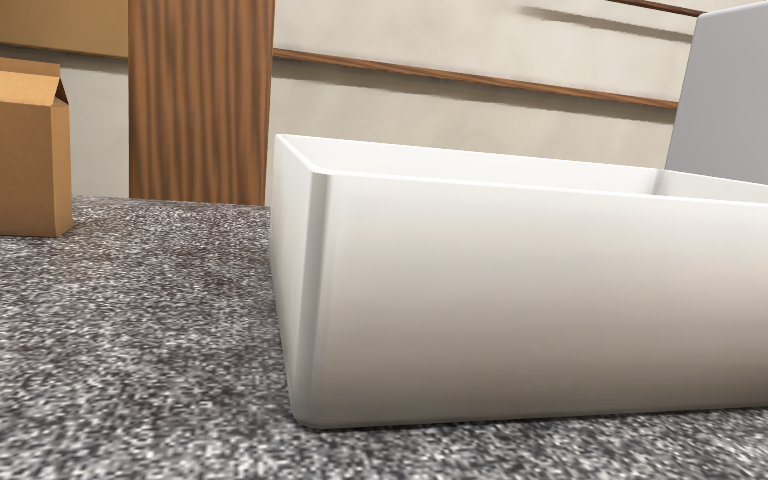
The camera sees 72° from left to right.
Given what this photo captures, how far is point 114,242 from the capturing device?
0.602 m

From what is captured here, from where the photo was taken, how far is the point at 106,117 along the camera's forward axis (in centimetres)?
216.2

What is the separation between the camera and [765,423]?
343 millimetres

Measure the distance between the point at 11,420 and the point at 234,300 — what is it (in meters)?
0.207

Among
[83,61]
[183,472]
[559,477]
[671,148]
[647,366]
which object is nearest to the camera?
[183,472]

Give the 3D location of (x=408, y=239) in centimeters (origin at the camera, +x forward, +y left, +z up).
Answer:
(26.7, -1.2, 0.0)

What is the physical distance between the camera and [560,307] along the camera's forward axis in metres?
0.300

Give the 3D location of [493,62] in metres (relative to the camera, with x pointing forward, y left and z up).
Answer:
(2.422, -0.502, 0.814)

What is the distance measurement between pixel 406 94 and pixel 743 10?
4.917 ft

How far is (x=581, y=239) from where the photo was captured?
293 mm

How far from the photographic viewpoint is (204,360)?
34.9 cm

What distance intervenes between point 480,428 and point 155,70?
0.843 metres

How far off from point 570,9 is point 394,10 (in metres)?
0.848

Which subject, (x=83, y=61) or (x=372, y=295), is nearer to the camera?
(x=372, y=295)

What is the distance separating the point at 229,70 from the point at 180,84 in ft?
0.285

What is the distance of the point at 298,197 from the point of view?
0.300m

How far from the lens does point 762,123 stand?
1050 mm

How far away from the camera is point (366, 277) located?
10.50 inches

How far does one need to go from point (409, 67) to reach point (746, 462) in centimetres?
220.4

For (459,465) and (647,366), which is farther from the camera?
(647,366)

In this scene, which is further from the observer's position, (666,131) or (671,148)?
(666,131)

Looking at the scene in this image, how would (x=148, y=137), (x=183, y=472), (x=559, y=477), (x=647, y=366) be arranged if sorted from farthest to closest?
(x=148, y=137), (x=647, y=366), (x=559, y=477), (x=183, y=472)

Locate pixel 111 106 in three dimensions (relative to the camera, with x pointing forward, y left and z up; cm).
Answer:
(215.6, 111.3, 54.5)
